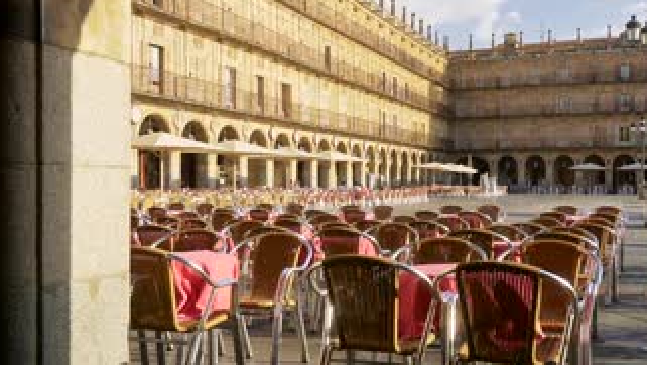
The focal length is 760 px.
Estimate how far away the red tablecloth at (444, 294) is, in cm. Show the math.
Edges: (448, 263), (448, 336)
Real size ≈ 33.6 cm
Size in pixels = 336 - 263 = 73 px
Depth = focal length × real size / size in pixels = 760 × 33.6 / 73 = 349.8 cm
